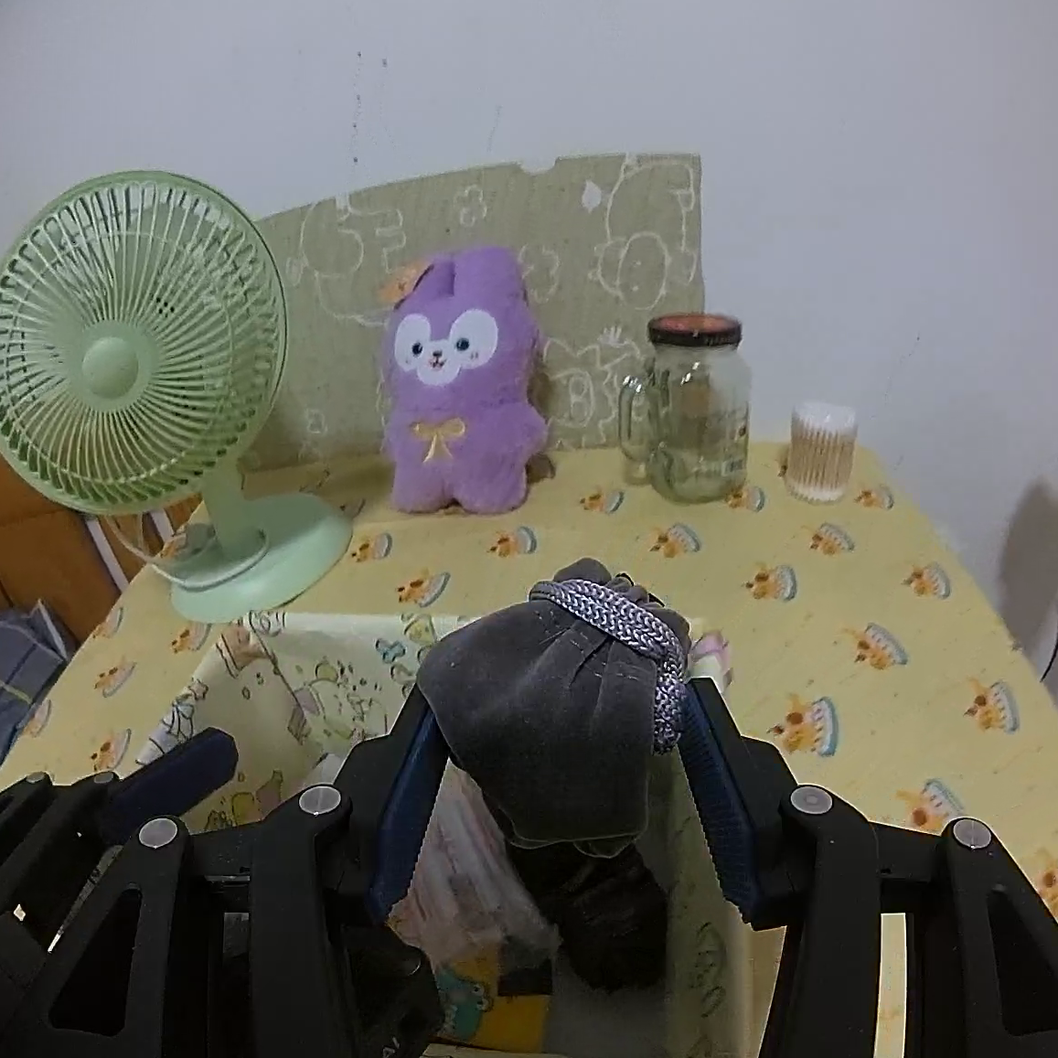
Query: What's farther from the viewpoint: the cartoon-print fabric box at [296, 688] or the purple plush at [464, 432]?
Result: the purple plush
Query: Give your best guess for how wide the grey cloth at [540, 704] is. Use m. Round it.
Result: roughly 0.04 meters
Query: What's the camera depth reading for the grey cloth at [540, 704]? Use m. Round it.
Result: roughly 0.10 meters
